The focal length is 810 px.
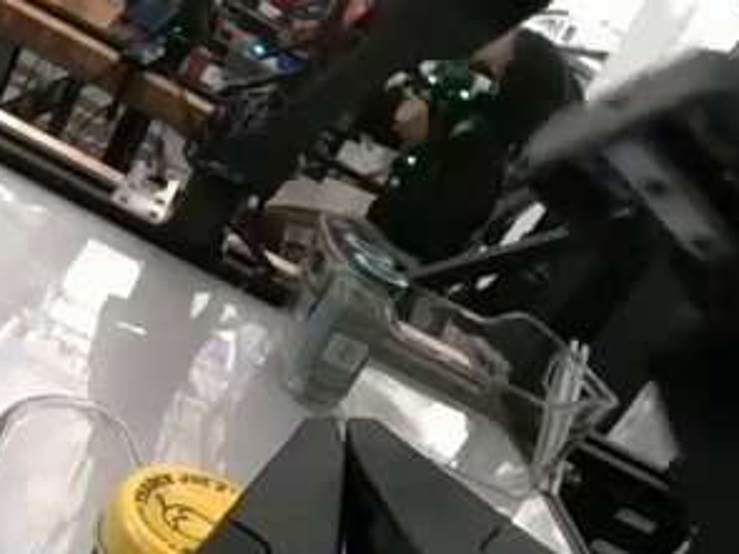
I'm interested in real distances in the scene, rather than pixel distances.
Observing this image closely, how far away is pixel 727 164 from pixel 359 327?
1.414 ft

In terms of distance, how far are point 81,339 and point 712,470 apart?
401 millimetres

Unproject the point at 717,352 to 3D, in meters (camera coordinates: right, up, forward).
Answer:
(0.084, -0.019, 0.208)

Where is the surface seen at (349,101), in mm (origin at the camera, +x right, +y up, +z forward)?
(-17, 130, 615)

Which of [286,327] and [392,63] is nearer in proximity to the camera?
[392,63]

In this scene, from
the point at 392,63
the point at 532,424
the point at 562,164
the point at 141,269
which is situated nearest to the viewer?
the point at 562,164

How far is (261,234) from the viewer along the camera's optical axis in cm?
78.3

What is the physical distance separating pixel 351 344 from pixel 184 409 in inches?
6.27

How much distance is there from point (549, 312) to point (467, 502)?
793 millimetres

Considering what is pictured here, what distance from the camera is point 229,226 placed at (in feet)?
2.490

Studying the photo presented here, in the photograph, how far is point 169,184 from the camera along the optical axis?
0.833 metres

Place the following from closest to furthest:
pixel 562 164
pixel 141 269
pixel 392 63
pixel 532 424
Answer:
1. pixel 562 164
2. pixel 392 63
3. pixel 141 269
4. pixel 532 424

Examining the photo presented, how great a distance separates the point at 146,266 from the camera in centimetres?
68.5

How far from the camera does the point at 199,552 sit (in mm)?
65

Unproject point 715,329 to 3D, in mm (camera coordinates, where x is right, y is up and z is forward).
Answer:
(83, -13, 207)

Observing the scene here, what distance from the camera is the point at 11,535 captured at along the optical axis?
1.048 ft

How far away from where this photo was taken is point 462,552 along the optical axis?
0.068 meters

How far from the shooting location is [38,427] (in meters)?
0.396

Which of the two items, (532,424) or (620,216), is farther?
(532,424)

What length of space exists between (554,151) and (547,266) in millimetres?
628

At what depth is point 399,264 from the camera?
0.653 m

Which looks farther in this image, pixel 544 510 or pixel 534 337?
pixel 534 337

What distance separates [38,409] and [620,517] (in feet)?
2.218
